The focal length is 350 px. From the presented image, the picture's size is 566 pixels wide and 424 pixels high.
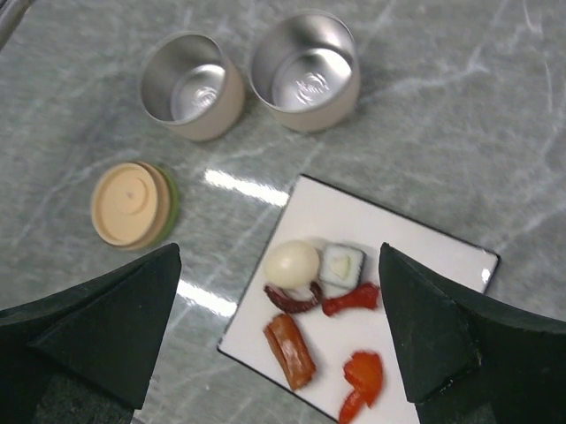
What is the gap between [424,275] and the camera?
0.348 ft

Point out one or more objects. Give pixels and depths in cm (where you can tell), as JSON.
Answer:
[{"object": "white plate", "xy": [424, 256]}, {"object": "egg-like ball", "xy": [292, 262], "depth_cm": 34.5}]

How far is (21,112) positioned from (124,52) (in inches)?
8.17

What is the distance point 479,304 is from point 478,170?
31.7cm

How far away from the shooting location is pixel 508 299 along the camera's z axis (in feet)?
1.084

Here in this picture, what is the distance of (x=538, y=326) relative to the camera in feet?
0.210

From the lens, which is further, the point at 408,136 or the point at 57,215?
the point at 57,215

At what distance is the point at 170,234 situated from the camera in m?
0.445

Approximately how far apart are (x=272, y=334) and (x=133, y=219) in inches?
8.82

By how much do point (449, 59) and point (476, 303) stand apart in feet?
1.242

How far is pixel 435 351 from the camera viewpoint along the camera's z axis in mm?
90

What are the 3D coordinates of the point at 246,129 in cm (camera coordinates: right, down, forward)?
(-5.5, -10.2, 43.9)

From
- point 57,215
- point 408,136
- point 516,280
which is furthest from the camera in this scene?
point 57,215

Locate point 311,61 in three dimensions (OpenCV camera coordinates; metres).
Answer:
(0.027, -0.179, 0.417)

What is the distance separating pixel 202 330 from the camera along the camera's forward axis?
412 mm

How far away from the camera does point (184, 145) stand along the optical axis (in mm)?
461

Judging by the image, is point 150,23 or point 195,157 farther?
point 150,23

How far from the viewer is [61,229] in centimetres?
49.7
